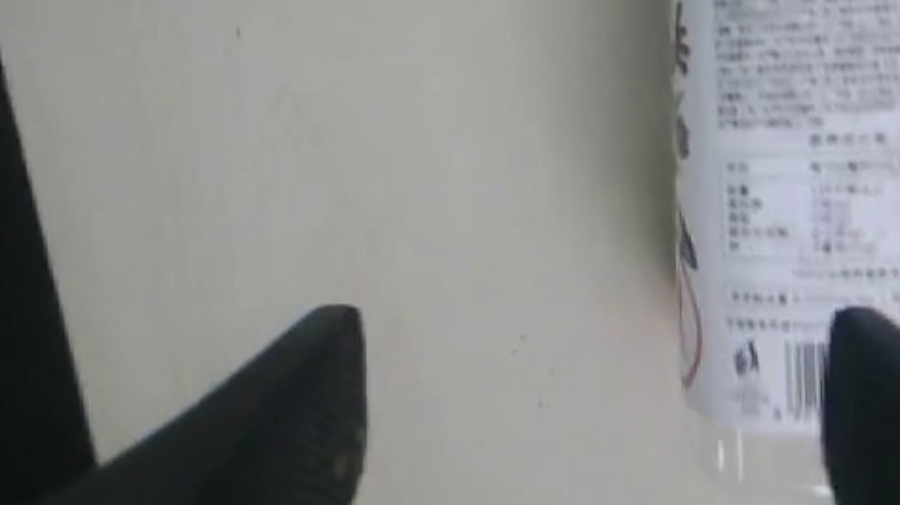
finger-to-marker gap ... Marker not found
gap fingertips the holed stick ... Not in frame
